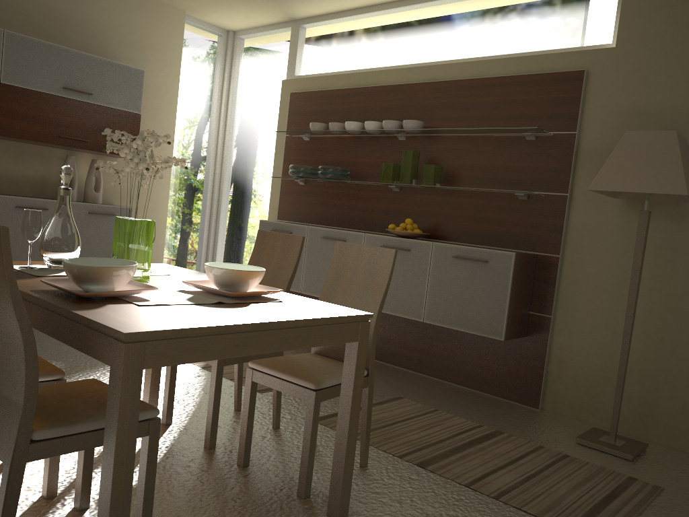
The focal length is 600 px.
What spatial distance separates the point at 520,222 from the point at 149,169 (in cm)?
272

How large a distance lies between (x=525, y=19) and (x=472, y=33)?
0.42m

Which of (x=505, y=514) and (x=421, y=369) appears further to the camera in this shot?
(x=421, y=369)

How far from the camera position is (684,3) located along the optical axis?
3519mm

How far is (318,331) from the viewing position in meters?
2.03

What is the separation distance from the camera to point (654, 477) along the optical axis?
303cm

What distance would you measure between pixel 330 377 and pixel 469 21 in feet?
10.8

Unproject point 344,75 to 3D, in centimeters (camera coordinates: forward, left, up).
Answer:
(526, 0, 162)

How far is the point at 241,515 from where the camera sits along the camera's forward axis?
221 cm

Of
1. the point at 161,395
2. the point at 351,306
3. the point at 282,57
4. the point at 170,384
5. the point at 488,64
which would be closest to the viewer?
the point at 351,306

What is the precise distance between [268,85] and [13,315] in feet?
16.2

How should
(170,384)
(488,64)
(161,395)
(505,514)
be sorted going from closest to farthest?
(505,514)
(170,384)
(161,395)
(488,64)

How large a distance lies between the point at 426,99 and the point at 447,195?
0.79 m

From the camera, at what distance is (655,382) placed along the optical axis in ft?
11.7

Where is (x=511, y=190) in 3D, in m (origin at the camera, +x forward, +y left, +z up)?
(4.16, -1.17, 0.48)

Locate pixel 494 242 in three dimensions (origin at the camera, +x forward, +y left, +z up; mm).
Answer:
(4237, -1068, 117)

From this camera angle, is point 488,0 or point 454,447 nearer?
point 454,447

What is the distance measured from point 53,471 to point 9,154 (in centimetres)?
358

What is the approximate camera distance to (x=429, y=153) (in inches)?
182

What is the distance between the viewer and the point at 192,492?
2339 millimetres

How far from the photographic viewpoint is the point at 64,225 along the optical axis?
7.92ft

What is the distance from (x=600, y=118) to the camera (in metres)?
3.82

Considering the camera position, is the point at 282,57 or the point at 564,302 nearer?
the point at 564,302
